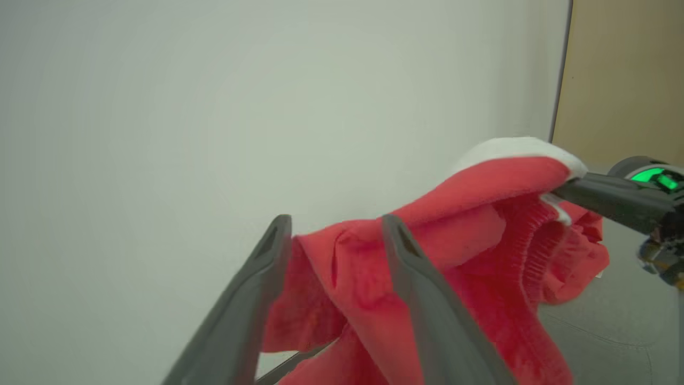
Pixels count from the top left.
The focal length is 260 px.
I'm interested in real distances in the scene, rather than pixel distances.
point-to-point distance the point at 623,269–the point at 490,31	86 cm
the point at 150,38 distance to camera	37 cm
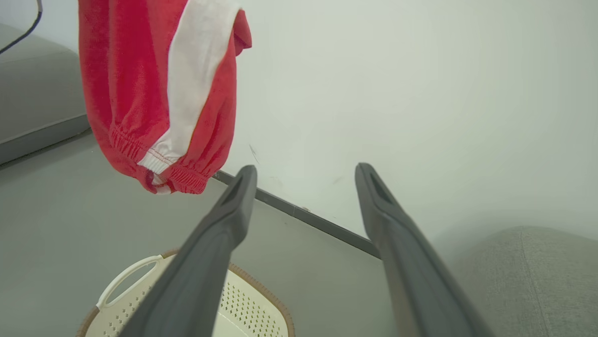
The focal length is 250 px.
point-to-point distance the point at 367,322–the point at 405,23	60 cm
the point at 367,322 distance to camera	56 cm
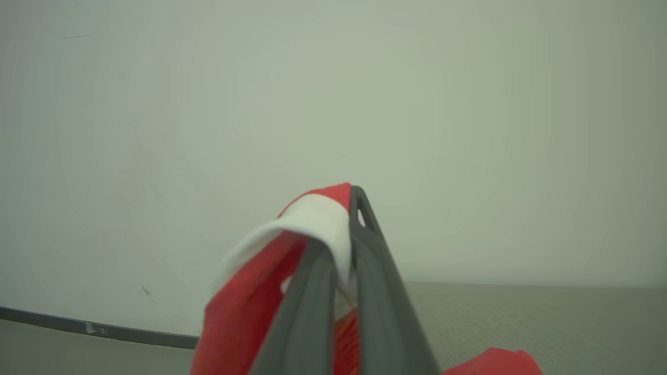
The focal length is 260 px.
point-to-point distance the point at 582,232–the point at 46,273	145 cm
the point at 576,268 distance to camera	63 cm
